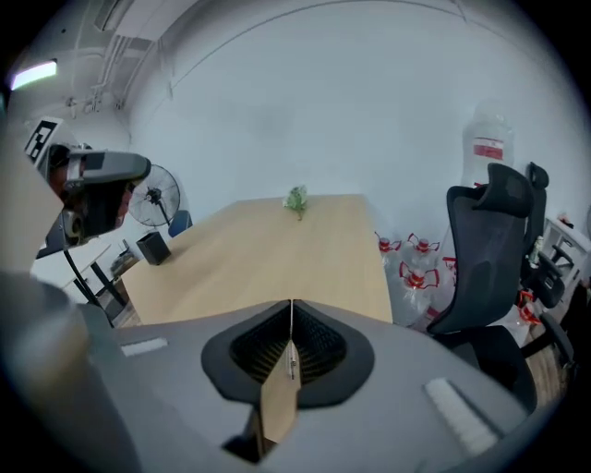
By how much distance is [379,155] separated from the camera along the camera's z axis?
0.68m

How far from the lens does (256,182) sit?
3.472 ft

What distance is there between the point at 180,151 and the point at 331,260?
6.001 ft

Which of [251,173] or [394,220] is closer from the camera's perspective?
[394,220]

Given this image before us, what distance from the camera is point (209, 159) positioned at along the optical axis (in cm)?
110.7

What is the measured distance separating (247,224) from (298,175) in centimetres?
50.5

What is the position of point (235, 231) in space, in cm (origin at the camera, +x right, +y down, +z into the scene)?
(-25.9, 0.3, 63.4)

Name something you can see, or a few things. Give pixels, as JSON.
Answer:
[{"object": "marker", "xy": [291, 363]}]

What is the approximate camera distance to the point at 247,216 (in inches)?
31.15

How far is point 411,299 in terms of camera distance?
484mm

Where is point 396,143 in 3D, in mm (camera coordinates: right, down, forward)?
(612, -503, 612)

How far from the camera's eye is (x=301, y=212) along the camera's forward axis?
712 mm

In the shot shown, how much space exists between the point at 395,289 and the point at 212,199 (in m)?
1.65

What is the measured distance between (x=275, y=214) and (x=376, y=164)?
672mm

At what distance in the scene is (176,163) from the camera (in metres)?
1.29

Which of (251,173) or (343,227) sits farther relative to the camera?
(251,173)

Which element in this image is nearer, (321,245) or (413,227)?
(321,245)

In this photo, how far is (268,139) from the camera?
0.86m
